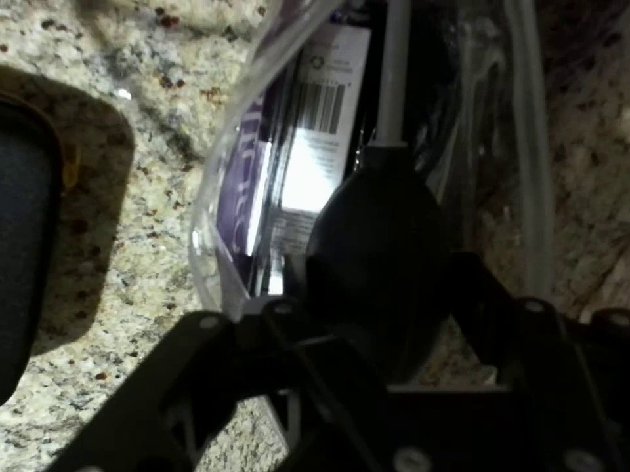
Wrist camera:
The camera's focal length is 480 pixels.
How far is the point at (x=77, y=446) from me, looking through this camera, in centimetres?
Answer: Approximately 7.8 cm.
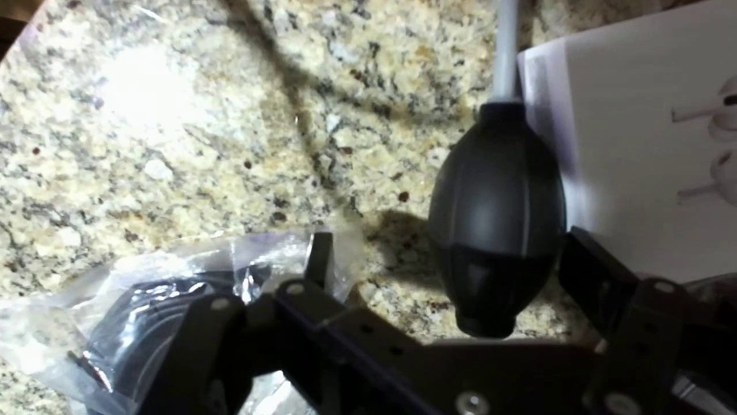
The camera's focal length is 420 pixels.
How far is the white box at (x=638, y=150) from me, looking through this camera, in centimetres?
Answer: Approximately 15.1 cm.
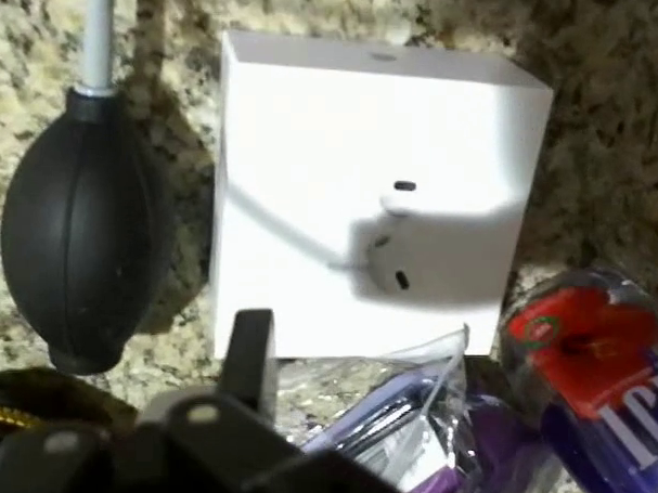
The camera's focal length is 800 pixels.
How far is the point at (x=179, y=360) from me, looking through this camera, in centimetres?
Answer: Approximately 32.2 cm.
